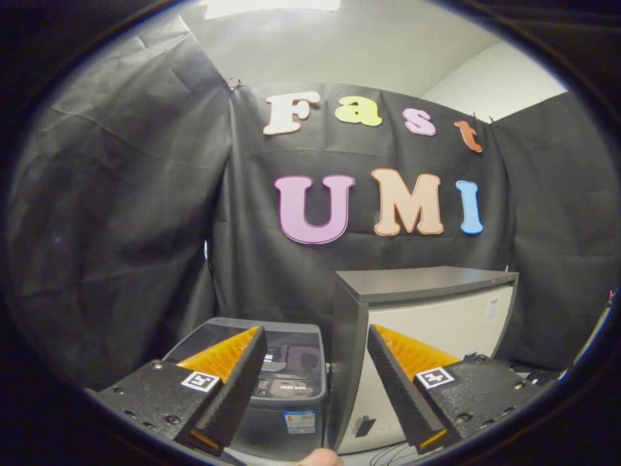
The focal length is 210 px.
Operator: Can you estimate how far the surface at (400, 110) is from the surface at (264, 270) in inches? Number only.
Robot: 40.2
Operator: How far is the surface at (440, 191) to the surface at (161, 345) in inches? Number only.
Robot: 48.0
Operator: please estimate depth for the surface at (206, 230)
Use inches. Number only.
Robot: 28.2
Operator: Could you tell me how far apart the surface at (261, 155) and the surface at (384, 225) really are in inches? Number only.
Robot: 21.6
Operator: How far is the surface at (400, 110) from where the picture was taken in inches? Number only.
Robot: 31.2
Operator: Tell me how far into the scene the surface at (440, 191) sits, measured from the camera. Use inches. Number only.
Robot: 29.5
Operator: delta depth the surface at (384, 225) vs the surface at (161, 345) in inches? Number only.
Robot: 11.0
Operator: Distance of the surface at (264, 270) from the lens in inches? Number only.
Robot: 28.6
